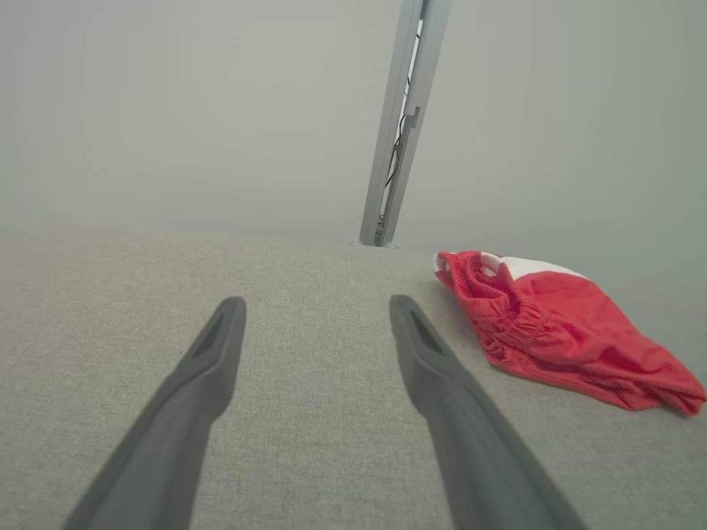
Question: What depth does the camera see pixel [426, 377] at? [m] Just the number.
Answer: 0.077

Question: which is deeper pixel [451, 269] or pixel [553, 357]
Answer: pixel [451, 269]

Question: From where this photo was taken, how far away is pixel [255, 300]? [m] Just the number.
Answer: 0.292

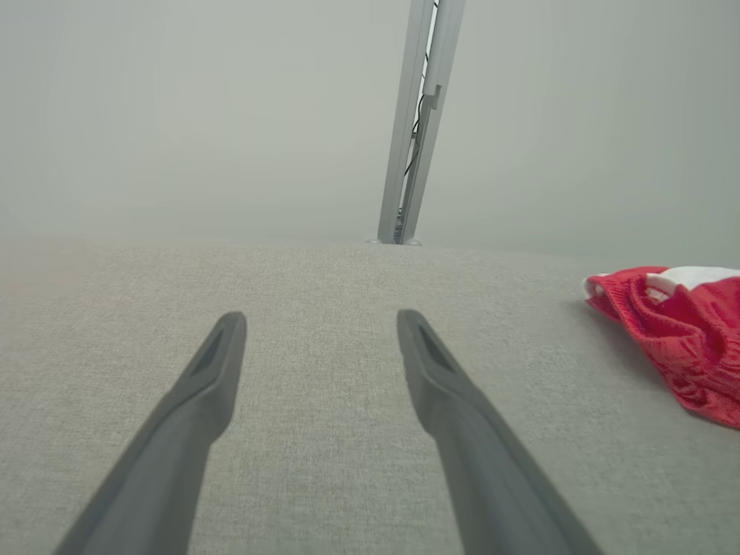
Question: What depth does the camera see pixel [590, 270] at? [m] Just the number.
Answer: 0.411

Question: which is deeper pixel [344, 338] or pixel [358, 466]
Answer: pixel [344, 338]

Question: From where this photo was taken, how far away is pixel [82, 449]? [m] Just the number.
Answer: 0.162

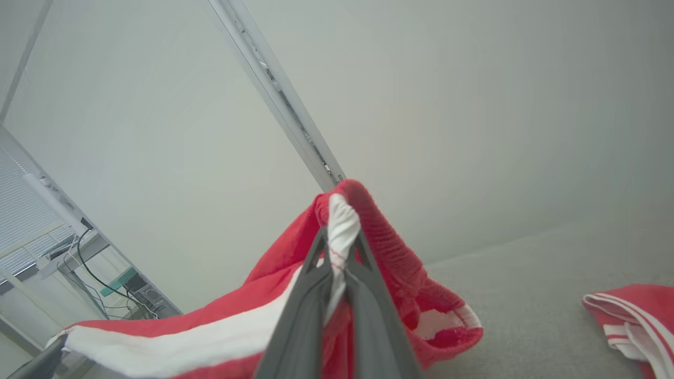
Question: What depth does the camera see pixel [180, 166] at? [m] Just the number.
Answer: 0.758

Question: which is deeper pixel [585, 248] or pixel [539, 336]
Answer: pixel [585, 248]

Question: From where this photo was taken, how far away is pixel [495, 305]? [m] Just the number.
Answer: 0.280

